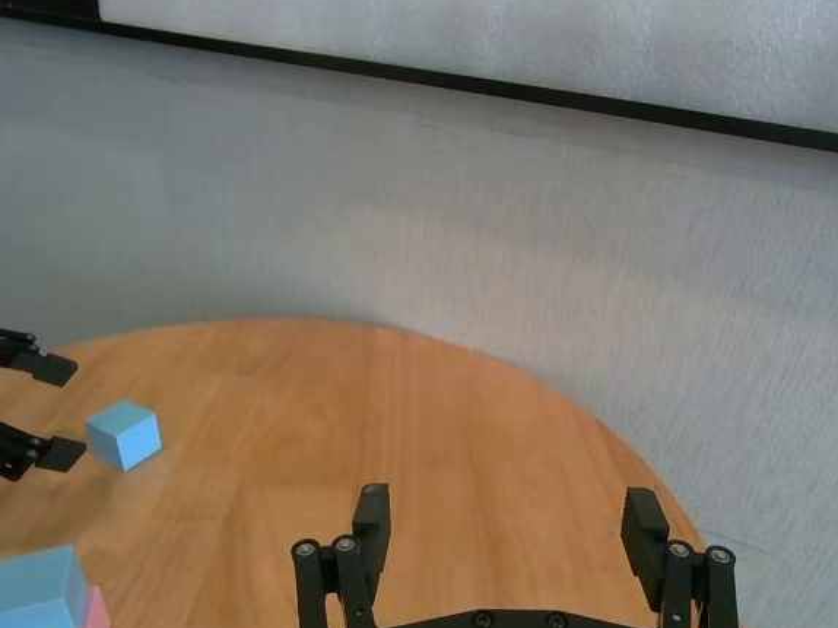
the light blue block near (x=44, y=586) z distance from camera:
23.9 cm
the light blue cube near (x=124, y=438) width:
4.5 cm
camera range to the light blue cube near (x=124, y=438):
37.4 cm
